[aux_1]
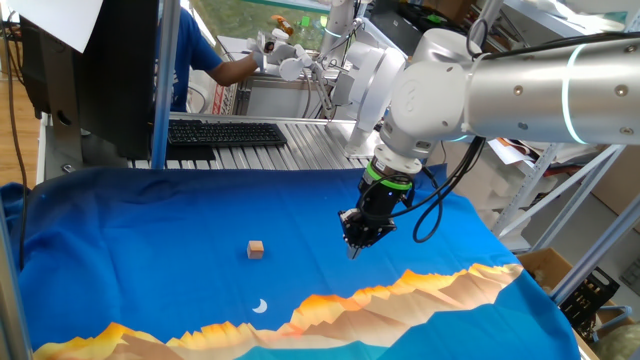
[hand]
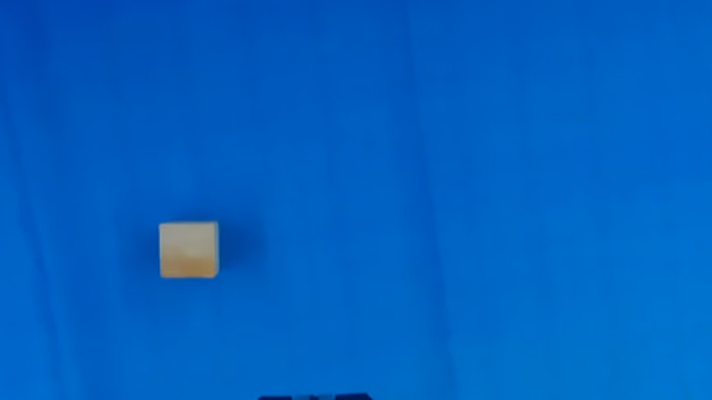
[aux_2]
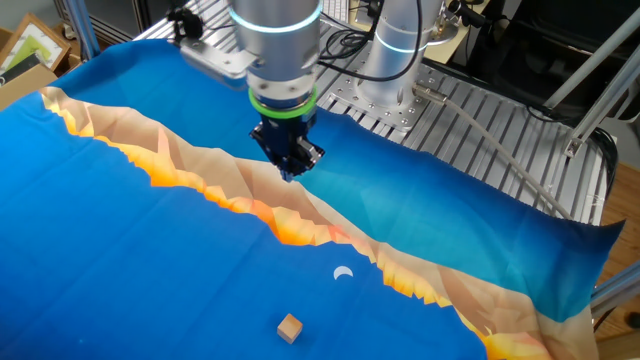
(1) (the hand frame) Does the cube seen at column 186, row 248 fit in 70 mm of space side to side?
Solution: Yes
